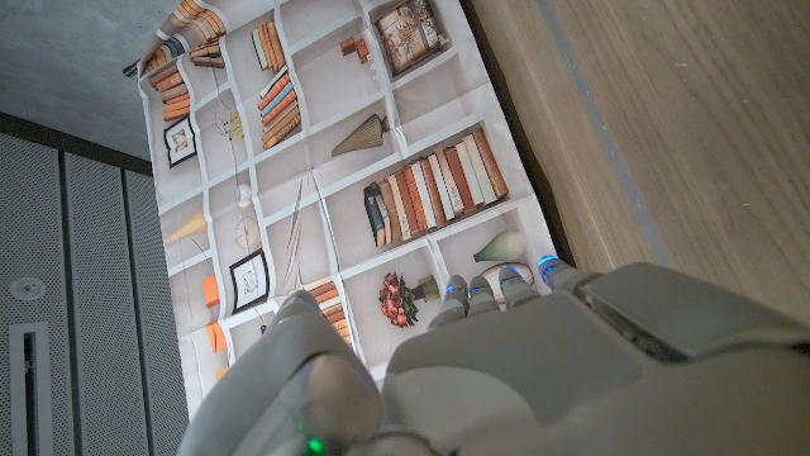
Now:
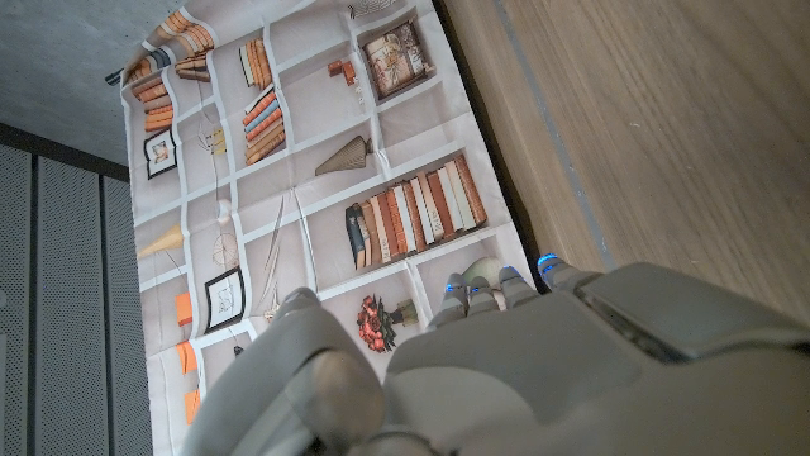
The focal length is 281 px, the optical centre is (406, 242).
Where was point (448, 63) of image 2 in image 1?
[464, 34]
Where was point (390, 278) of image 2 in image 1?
[410, 255]
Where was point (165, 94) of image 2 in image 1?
[181, 83]
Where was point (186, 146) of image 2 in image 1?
[204, 133]
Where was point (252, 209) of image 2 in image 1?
[272, 193]
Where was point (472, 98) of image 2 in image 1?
[490, 67]
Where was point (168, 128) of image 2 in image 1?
[186, 116]
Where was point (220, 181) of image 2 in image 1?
[239, 167]
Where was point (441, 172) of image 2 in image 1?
[459, 147]
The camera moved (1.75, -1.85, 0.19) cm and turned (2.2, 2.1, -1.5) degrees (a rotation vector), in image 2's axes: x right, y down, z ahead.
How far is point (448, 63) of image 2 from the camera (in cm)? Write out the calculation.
Same point in image 1: (464, 34)
Lens distortion: small, but non-square pixels can throw off triangulation
Depth by eye ≈ 55.4 cm
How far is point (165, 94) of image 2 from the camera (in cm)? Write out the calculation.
Same point in image 1: (181, 83)
Lens distortion: small, but non-square pixels can throw off triangulation
Depth by eye ≈ 73.1 cm
